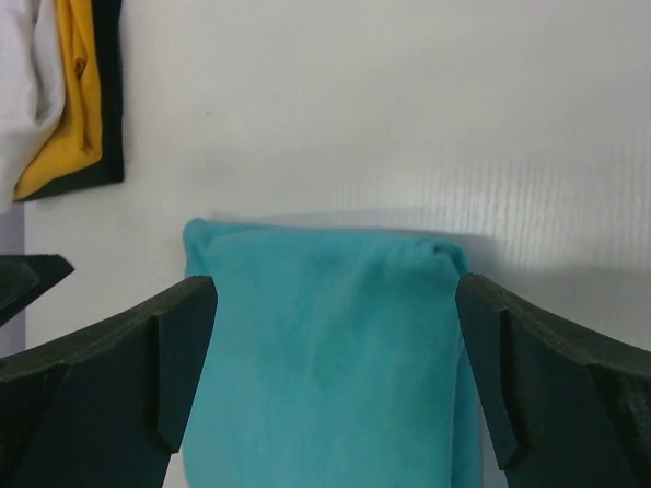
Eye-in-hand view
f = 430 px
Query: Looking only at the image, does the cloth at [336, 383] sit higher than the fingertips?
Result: no
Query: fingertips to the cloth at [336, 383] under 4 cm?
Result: no
